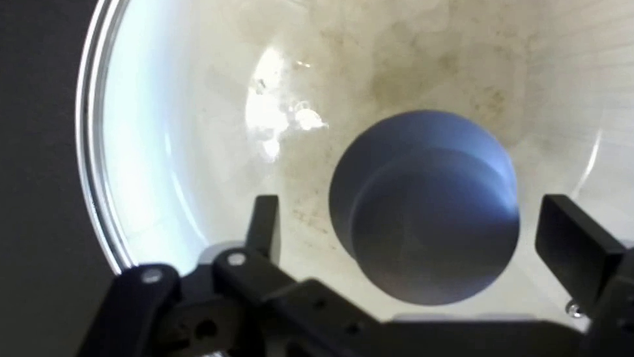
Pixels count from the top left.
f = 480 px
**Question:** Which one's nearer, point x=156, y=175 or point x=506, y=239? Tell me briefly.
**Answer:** Point x=156, y=175 and point x=506, y=239 differ in depth, and the closer of them is point x=506, y=239.

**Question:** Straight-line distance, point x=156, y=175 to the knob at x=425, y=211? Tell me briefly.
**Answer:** distance from point x=156, y=175 to the knob at x=425, y=211 is roughly 150 millimetres

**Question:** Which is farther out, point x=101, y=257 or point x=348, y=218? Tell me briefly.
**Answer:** Ranking point x=101, y=257 and point x=348, y=218 by depth, the farther comes out as point x=101, y=257.

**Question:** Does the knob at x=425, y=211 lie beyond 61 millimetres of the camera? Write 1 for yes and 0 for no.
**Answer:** 1

